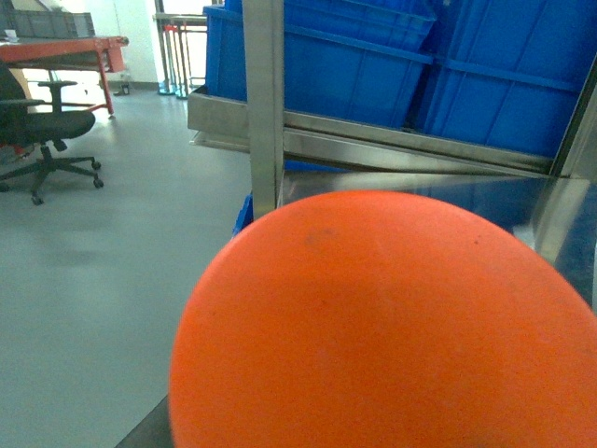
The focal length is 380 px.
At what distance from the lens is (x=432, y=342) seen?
2.62 inches

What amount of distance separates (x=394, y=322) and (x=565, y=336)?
0.032 metres

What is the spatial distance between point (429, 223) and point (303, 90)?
79.9 cm

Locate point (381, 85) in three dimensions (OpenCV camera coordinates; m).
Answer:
(0.165, -0.319, 0.810)

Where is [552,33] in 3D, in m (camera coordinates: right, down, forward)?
(0.469, -0.378, 0.703)

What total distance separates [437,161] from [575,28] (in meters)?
0.339

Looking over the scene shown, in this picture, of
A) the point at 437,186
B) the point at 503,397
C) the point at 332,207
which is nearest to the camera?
the point at 503,397

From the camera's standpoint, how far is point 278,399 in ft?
0.208

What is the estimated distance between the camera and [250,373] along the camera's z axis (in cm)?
6.6

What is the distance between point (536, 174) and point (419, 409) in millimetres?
883

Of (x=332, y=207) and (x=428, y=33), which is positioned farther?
(x=428, y=33)

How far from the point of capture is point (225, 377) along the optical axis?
0.066 metres

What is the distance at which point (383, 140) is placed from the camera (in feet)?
2.578

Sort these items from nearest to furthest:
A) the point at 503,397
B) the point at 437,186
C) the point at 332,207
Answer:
the point at 503,397 < the point at 332,207 < the point at 437,186

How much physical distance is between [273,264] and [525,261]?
0.053 meters

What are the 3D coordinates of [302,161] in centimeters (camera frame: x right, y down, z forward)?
(-0.5, -14.9, 78.8)

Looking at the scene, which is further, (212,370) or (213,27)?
(213,27)

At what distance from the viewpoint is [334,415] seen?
0.201ft

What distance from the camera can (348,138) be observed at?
767 mm

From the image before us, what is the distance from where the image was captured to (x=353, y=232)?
0.266ft

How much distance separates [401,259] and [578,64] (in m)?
0.893

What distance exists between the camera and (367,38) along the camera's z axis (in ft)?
2.522
